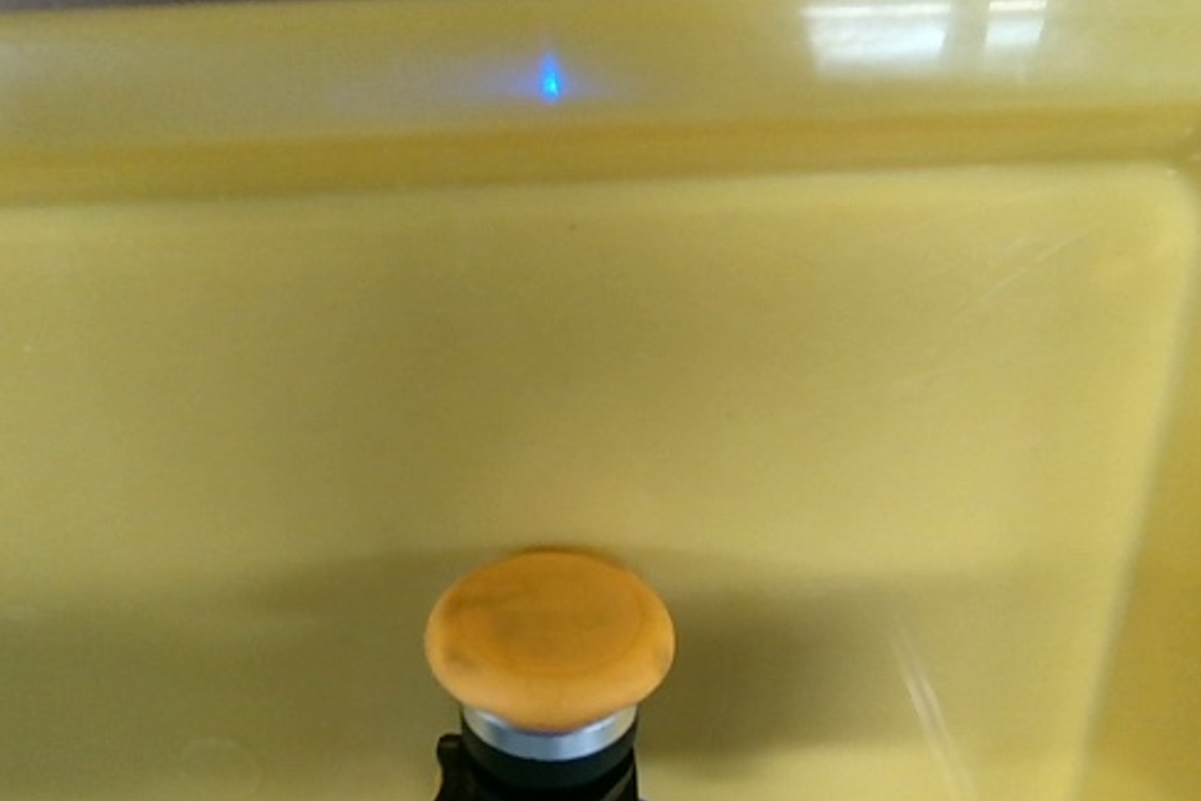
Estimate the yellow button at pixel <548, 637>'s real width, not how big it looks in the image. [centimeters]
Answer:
About 3.7 cm across.
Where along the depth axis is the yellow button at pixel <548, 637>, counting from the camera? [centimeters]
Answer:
About 15.0 cm from the camera.
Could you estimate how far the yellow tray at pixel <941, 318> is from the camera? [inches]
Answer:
5.8 in.
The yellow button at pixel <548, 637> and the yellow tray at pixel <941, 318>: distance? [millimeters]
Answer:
Just about 79 mm.
